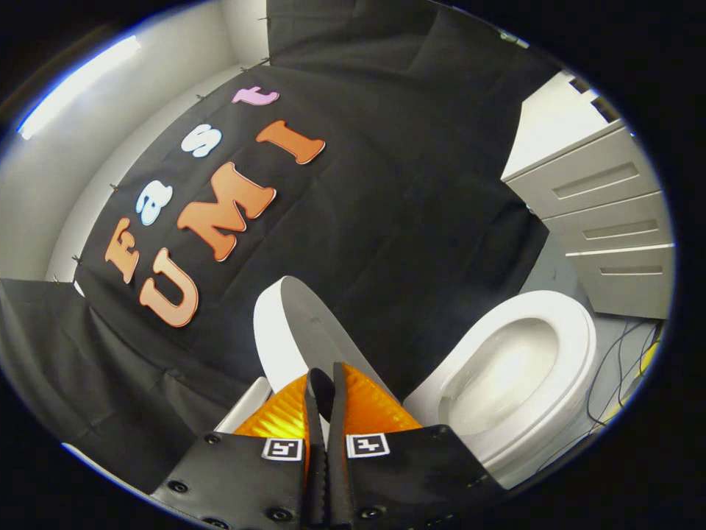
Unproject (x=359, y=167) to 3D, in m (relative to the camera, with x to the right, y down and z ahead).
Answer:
(0.038, -0.462, 0.926)

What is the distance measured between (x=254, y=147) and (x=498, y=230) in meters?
1.174

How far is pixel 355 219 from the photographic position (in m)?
0.896

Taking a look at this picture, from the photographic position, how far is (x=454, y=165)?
95.9cm

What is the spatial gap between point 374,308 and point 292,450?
831 millimetres

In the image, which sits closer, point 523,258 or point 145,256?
point 145,256

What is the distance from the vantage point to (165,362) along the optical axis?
81.1 centimetres

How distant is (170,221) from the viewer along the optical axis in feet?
2.717

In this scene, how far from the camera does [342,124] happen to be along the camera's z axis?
94.9cm

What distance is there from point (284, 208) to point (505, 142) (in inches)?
49.10

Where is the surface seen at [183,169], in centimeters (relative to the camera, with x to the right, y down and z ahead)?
(-78.3, -53.8, 85.2)

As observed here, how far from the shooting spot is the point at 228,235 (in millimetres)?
843

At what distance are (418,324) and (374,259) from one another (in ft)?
1.100

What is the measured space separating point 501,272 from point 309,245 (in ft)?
2.750

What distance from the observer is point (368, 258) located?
0.885 m

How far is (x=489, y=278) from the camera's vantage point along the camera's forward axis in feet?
3.052

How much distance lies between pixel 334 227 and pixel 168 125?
1.294m

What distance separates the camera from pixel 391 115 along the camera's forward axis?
0.966 meters

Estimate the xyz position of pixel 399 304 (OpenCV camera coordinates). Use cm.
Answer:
(17.7, 16.7, 88.4)

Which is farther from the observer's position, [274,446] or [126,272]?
[126,272]

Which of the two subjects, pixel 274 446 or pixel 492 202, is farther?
pixel 492 202
